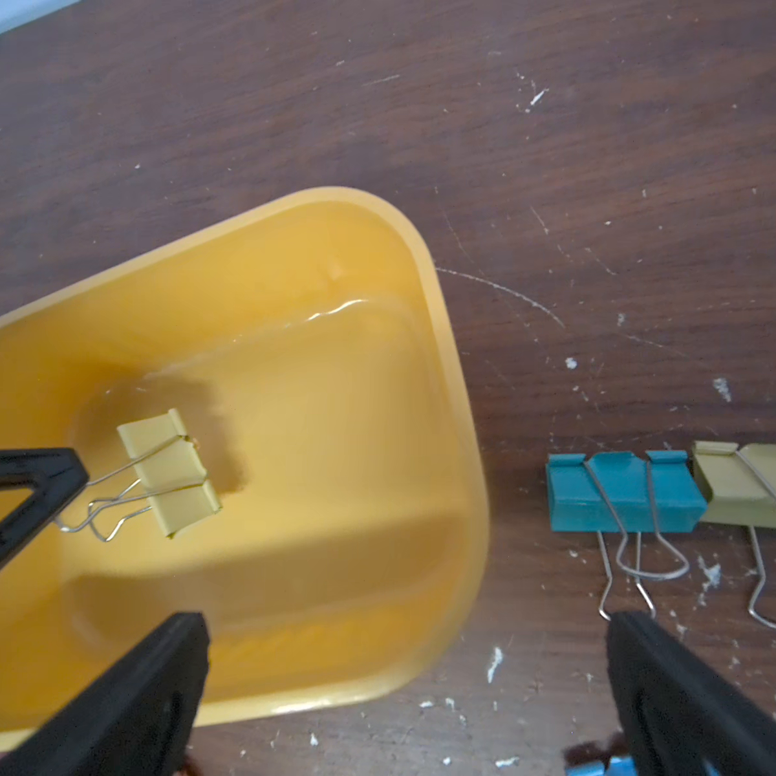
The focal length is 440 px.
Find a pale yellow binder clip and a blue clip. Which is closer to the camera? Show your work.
Pale yellow binder clip: pixel (171, 469), depth ≈ 21.8 cm
Blue clip: pixel (621, 490), depth ≈ 16.7 cm
Comparison: 16.7 < 21.8
Closer: blue clip
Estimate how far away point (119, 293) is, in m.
0.20
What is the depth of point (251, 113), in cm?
29.5
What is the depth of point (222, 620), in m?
0.21
